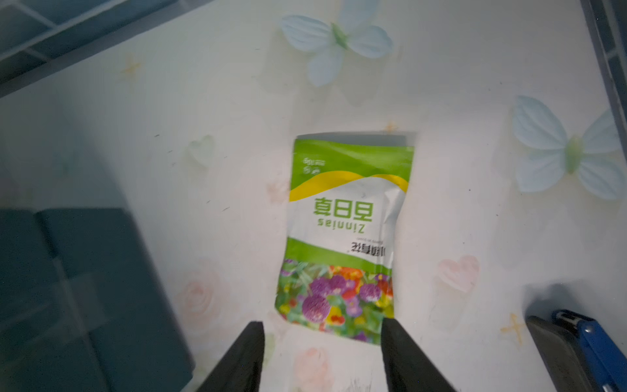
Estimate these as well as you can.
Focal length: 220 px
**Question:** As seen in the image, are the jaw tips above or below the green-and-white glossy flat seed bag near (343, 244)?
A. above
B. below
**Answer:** B

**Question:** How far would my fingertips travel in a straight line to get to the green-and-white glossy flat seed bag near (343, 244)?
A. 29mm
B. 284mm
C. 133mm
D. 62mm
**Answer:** C

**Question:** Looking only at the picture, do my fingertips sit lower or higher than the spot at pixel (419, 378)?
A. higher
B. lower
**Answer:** A

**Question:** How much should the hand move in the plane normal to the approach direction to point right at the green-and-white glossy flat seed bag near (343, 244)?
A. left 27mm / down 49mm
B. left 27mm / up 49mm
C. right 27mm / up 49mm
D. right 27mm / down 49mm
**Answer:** D

